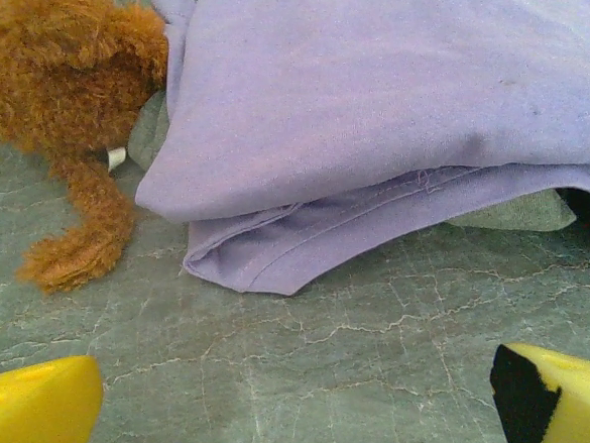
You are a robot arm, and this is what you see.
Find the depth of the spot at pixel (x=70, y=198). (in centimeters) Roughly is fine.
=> 23 centimeters.
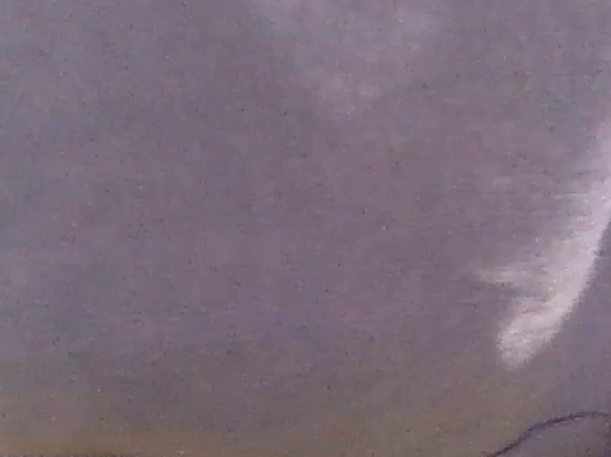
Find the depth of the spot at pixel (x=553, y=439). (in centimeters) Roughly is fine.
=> 8 centimeters.
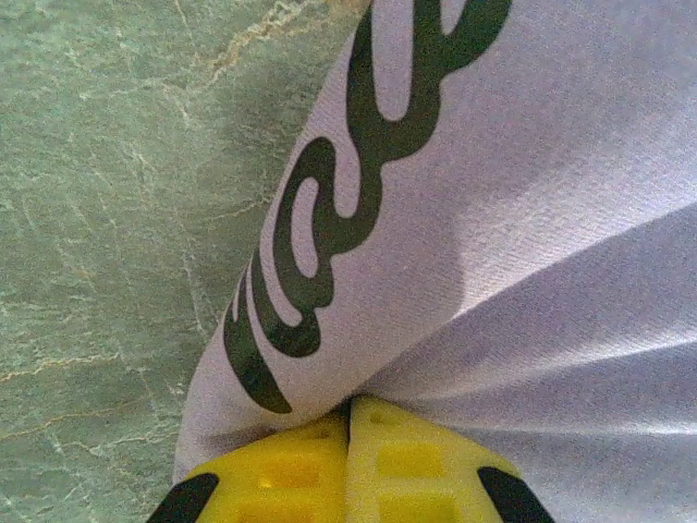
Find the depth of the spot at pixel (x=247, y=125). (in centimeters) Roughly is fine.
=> 8 centimeters.
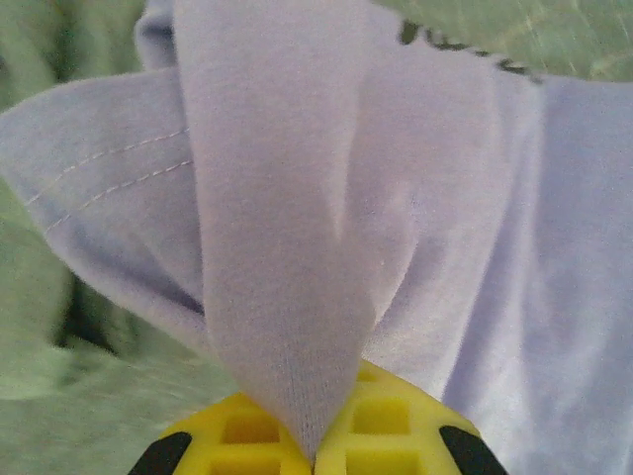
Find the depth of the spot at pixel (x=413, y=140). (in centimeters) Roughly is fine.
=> 18 centimeters.
